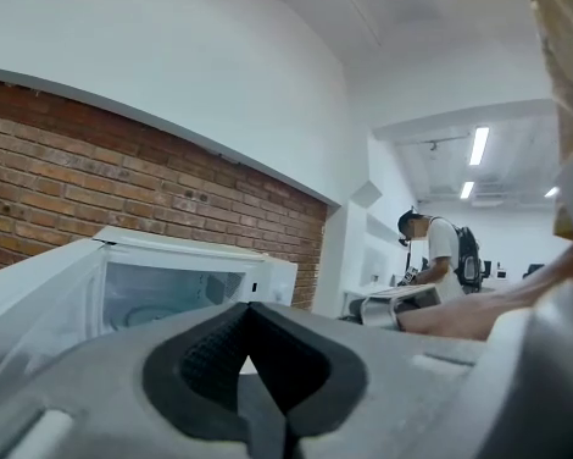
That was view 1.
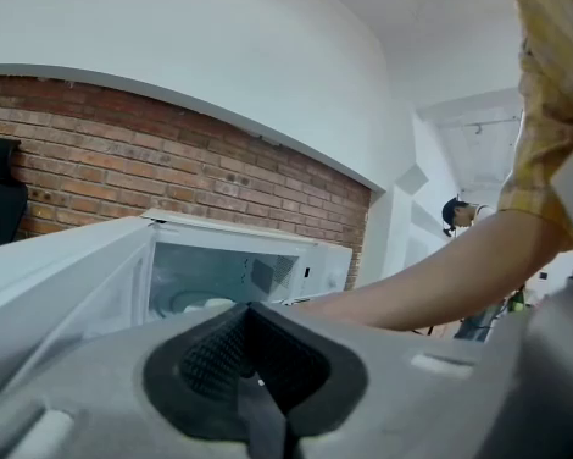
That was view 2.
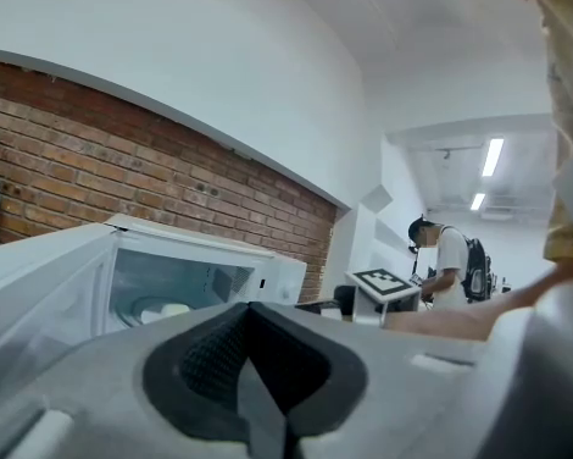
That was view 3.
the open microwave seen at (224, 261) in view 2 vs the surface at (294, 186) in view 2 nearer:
the open microwave seen at (224, 261) in view 2
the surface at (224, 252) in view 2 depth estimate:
22.4 in
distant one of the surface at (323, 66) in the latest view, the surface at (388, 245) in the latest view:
the surface at (388, 245) in the latest view
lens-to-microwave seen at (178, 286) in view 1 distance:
21.0 in
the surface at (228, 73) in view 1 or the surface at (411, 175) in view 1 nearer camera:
the surface at (228, 73) in view 1
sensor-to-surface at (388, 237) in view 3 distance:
92.5 in
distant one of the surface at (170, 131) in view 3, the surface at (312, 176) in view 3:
the surface at (312, 176) in view 3
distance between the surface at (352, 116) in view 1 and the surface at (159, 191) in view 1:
71.4 in
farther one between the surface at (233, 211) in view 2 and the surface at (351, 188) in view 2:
the surface at (351, 188) in view 2
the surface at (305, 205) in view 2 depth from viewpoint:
41.5 in
